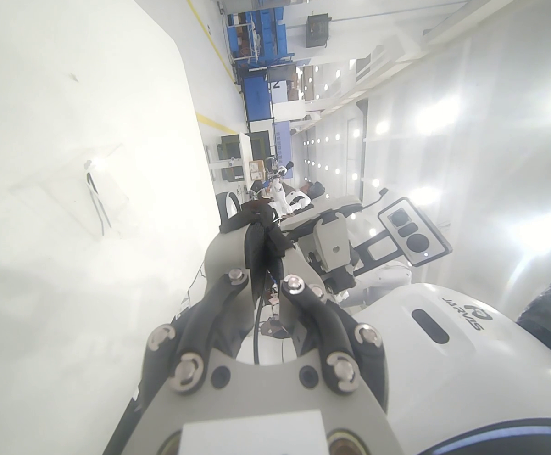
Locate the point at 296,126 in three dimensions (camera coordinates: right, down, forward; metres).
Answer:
(0.617, -3.099, 6.375)

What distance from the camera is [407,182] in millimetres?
4535

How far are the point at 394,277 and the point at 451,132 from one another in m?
4.693

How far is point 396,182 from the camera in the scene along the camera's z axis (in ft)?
15.543

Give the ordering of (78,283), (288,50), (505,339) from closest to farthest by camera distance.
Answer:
(78,283) < (505,339) < (288,50)

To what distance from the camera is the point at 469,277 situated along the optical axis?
3.679m

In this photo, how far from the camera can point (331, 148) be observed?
653.1 cm

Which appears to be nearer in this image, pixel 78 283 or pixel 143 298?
pixel 78 283

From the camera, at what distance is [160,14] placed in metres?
1.900

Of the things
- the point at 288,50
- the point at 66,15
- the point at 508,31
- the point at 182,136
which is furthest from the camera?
the point at 288,50

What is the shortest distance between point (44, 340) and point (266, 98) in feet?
21.035

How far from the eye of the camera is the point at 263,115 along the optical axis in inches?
224.07

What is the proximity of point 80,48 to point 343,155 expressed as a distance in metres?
6.680

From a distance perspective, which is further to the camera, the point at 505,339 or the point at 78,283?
the point at 505,339

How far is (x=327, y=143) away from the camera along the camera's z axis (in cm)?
659.6

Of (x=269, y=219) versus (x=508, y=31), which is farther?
(x=508, y=31)

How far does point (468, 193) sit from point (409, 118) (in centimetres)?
194.3

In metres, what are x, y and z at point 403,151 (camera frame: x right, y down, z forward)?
(2.770, -1.657, 4.586)

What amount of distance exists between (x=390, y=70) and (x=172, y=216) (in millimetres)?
5901

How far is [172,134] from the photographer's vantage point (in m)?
0.513

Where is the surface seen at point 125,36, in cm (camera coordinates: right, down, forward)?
(-27.5, -34.7, 37.1)

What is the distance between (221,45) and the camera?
4052mm

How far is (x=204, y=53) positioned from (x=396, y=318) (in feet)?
13.102
